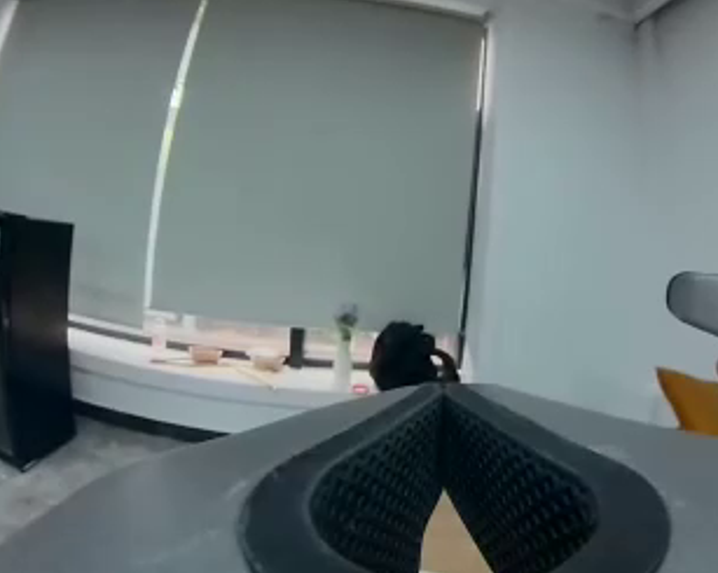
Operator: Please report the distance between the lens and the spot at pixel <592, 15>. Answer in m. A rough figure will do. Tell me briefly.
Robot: The depth at the spot at pixel <592, 15> is 1.4 m.
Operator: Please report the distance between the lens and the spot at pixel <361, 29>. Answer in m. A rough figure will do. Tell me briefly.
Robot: The depth at the spot at pixel <361, 29> is 1.6 m.
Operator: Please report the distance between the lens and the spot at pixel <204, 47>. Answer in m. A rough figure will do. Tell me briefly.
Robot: The depth at the spot at pixel <204, 47> is 1.7 m.
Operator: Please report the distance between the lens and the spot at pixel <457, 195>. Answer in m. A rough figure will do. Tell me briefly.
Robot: The depth at the spot at pixel <457, 195> is 1.8 m.
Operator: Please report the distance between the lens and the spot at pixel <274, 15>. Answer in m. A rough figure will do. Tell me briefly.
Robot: The depth at the spot at pixel <274, 15> is 1.6 m.
